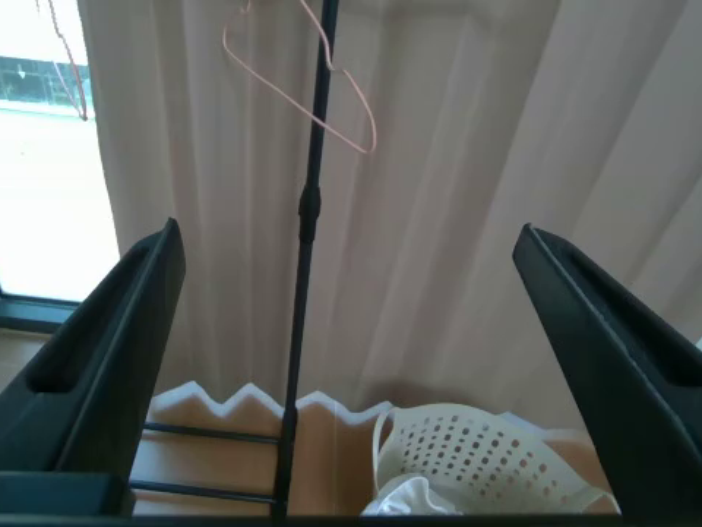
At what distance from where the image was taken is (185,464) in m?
1.205

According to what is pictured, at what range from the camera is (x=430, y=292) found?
1.140 m

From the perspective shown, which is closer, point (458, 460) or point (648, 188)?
point (648, 188)

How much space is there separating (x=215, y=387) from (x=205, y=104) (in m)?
0.794

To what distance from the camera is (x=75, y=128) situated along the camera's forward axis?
1140 mm

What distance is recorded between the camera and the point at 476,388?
1342mm

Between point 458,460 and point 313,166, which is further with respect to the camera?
point 458,460

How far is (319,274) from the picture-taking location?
1118 mm

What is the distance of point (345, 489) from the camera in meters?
1.232

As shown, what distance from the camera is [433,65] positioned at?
813mm

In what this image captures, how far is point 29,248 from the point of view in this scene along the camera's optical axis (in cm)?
136.5

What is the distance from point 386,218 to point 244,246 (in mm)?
329

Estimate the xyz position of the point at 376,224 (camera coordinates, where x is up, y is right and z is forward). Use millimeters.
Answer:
(83, 54, 1031)

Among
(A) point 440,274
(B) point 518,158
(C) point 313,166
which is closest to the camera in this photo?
(C) point 313,166

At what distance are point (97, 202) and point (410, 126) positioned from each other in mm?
908

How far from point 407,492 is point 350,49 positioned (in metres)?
0.789

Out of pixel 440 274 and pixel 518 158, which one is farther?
pixel 440 274

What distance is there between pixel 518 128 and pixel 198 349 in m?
0.936

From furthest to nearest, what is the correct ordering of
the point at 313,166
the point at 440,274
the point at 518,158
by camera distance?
the point at 440,274 > the point at 518,158 > the point at 313,166

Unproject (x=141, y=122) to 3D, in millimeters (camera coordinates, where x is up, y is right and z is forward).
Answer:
(271, -401, 881)

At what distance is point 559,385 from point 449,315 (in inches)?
17.25

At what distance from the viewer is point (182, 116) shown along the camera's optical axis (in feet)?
2.853

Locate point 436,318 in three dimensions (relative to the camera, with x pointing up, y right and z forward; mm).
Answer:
(-133, 206, 1171)
